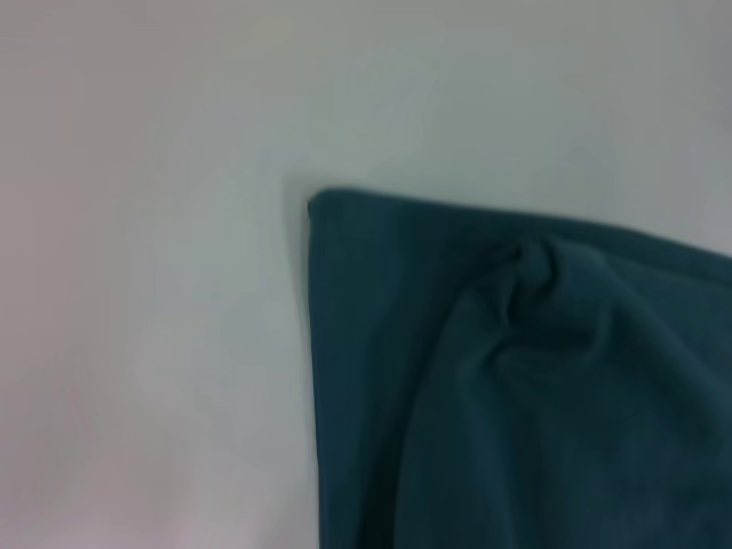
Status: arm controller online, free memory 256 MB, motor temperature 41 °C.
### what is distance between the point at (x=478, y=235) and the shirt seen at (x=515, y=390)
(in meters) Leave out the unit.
0.071

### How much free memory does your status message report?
256 MB

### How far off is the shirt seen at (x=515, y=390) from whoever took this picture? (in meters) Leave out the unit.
0.296

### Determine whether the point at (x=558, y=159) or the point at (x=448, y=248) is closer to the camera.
point at (x=448, y=248)

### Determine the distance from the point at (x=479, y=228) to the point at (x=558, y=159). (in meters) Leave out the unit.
0.073

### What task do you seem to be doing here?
I seem to be handling a piece of dark teal cloth on a pale surface, perhaps to fold or straighten it.

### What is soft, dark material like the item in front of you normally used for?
Fabric like this is normally used for clothing or household linens.

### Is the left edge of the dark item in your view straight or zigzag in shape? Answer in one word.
Straight

